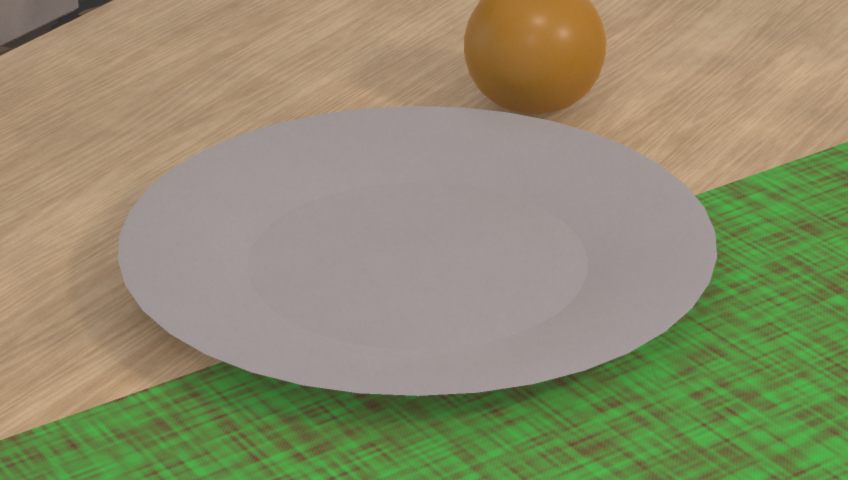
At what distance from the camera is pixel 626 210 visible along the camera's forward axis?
911 millimetres

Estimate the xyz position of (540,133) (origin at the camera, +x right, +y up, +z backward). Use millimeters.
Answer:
(53, 49, -969)

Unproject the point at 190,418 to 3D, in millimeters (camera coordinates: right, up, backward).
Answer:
(-87, -67, -792)

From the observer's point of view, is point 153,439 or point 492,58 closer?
point 153,439

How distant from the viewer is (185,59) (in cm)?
108.1

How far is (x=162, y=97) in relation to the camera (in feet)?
3.415

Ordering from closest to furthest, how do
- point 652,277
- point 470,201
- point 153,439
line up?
1. point 153,439
2. point 652,277
3. point 470,201

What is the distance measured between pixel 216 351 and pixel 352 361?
5.2 centimetres

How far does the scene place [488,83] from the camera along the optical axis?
1.001m

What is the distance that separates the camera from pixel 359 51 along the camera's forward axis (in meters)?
1.089

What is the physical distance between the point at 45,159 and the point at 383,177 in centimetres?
16.0

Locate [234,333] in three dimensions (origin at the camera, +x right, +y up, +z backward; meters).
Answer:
(-0.073, -0.036, -0.820)

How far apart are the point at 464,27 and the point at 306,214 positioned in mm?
228

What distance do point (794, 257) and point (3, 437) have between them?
339 mm

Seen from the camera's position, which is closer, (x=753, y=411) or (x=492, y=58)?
(x=753, y=411)

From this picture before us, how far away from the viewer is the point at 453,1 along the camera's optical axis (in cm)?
114.7

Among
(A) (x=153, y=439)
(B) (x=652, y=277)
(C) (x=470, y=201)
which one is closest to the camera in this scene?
(A) (x=153, y=439)

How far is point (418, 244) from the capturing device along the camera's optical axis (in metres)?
0.900

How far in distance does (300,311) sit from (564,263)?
0.115m

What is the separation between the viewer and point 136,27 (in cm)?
111.7

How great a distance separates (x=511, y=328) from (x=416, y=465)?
9.6cm

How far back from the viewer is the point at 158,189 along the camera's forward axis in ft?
3.012

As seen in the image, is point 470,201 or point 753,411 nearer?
point 753,411
